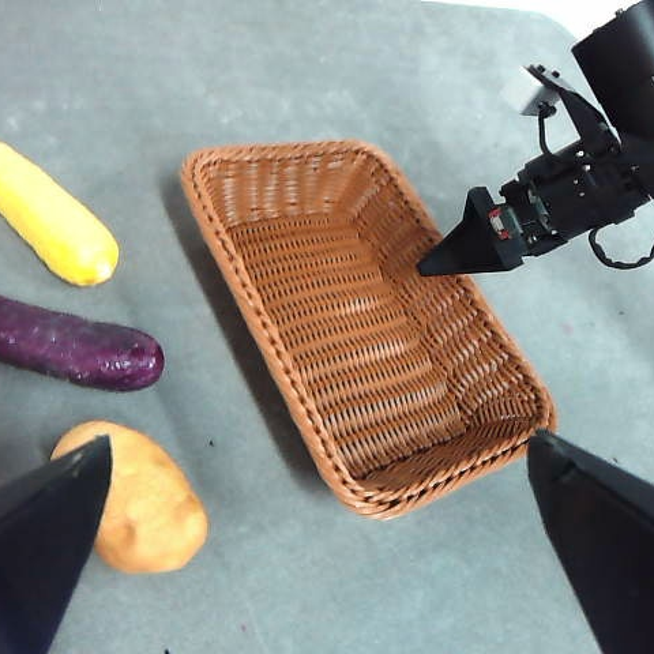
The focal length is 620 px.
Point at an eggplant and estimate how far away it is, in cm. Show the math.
Pixel: (86, 353)
Edges: (7, 363), (23, 302)
Span in the image = √((23 − 7)² + (363 − 302)²) = 63 px
Physical span ≈ 3.8 cm
Depth = focal length × physical span ÷ span in the image = 620 × 3.8 ÷ 63 = 37.4 cm
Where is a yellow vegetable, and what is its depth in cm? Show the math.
Pixel: (68, 237)
Edges: (20, 234), (64, 191)
Span in the image = √((64 − 20)² + (234 − 191)²) = 62 px
Physical span ≈ 4.1 cm
Depth = focal length × physical span ÷ span in the image = 620 × 4.1 ÷ 62 = 41.0 cm
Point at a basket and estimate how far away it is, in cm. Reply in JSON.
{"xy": [413, 395], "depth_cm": 48.1}
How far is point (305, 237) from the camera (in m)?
0.534
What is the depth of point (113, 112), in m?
0.538
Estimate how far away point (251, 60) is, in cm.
65.3
